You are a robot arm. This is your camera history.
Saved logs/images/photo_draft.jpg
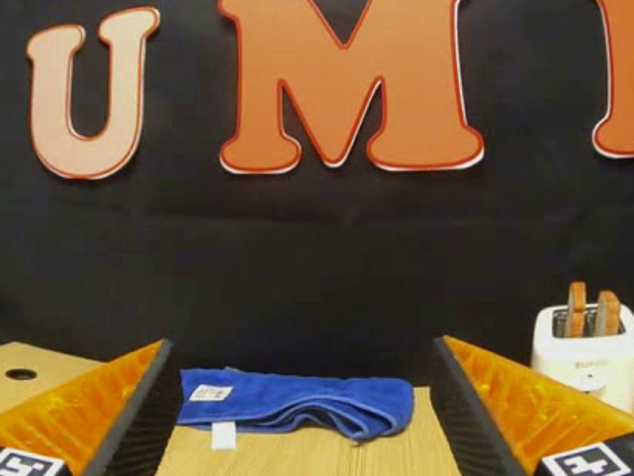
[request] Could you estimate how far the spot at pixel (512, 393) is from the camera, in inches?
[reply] 4.4
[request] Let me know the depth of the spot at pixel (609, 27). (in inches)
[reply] 18.9
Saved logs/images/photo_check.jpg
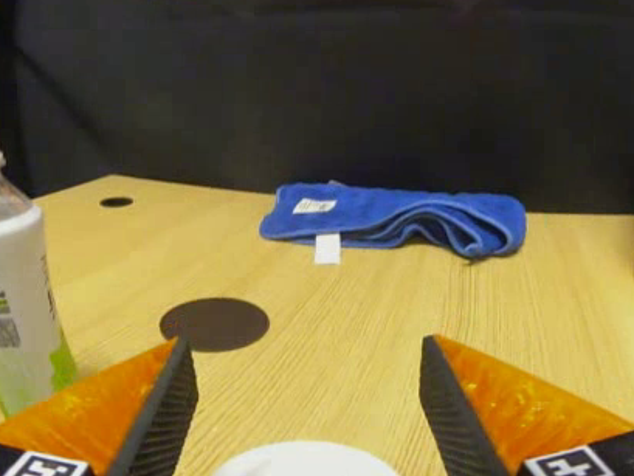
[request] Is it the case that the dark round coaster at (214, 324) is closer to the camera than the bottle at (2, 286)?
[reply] no
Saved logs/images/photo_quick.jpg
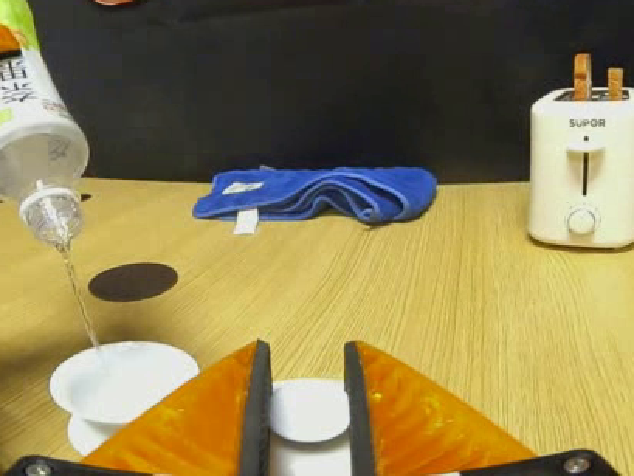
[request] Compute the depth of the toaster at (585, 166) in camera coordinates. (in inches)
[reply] 15.5
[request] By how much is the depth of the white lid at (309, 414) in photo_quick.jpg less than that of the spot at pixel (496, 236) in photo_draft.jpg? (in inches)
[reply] 18.3
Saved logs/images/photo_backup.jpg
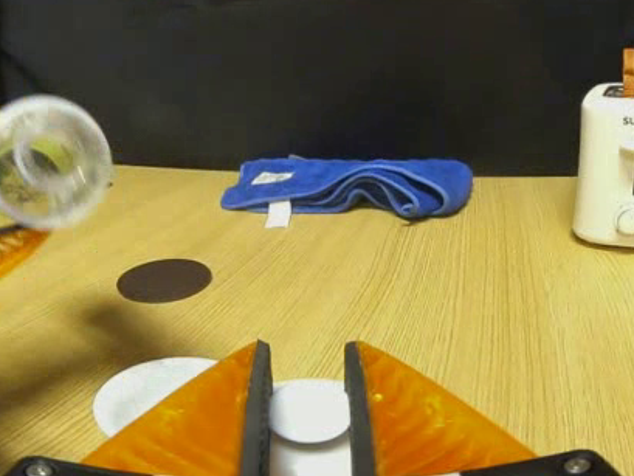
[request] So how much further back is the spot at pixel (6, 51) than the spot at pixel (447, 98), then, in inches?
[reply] 11.3
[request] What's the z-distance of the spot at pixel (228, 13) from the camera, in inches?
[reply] 25.9
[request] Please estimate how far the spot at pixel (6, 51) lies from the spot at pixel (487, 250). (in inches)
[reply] 43.1
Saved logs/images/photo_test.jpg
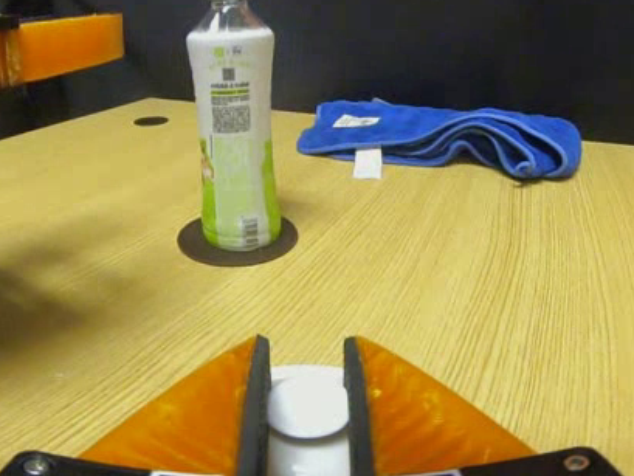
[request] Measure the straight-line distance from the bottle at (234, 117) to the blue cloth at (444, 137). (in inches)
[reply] 11.4
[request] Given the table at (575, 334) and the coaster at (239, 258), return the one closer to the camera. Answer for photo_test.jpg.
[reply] table
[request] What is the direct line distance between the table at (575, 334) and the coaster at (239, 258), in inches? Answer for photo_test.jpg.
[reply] 9.4
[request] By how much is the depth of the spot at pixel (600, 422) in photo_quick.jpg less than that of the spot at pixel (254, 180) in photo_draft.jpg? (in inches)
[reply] 16.7
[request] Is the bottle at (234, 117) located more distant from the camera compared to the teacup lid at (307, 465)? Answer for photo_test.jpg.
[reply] yes
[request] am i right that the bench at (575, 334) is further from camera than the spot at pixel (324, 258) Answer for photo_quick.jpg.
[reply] no
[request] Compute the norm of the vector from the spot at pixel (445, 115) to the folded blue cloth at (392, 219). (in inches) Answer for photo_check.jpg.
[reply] 6.7
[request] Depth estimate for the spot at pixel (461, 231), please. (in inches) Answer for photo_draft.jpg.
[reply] 23.7
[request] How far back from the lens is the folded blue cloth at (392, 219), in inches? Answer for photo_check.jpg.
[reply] 23.1
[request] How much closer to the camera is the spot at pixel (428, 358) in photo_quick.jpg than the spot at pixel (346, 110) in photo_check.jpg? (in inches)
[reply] 12.7
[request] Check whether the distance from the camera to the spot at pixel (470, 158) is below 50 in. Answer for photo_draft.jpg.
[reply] yes
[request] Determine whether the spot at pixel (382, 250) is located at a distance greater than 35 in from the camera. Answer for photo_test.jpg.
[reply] no
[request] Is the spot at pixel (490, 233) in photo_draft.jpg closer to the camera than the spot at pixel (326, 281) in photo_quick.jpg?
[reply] no
